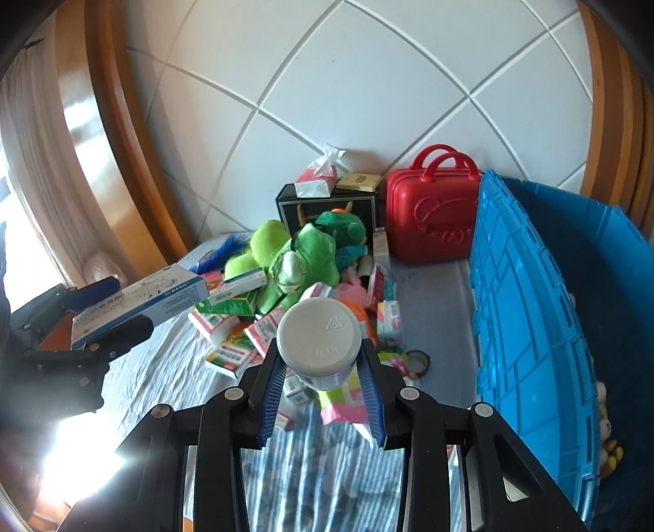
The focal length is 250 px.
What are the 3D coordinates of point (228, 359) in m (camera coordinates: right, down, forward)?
(-0.190, 0.161, 0.469)

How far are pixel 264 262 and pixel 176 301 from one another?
391 mm

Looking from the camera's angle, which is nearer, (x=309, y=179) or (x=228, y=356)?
(x=228, y=356)

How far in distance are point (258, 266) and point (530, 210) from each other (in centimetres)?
61.0

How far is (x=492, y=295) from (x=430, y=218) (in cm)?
27.6

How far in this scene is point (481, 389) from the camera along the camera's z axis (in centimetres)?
30.0

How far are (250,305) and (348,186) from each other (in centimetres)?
38.8

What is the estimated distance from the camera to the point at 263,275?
52.8cm

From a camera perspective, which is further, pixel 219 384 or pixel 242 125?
pixel 242 125

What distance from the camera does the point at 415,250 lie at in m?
0.60

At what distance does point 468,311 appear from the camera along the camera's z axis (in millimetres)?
504

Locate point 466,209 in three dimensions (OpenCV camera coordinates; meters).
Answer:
(0.344, -0.166, 0.513)

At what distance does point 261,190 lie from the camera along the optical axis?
805 millimetres

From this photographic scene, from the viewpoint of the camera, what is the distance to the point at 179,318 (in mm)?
637

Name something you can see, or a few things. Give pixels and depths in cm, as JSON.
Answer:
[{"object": "blue plastic crate", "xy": [528, 311], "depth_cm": 19.8}, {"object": "wipes pack", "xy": [347, 404], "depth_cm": 32.8}, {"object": "red mini suitcase", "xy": [430, 213], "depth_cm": 52.3}, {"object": "black box", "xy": [328, 204], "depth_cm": 64.3}, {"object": "white pill bottle", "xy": [319, 341], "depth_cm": 9.7}]

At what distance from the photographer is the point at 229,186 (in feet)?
2.66

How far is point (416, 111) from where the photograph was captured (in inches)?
20.78

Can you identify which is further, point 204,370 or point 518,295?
point 204,370
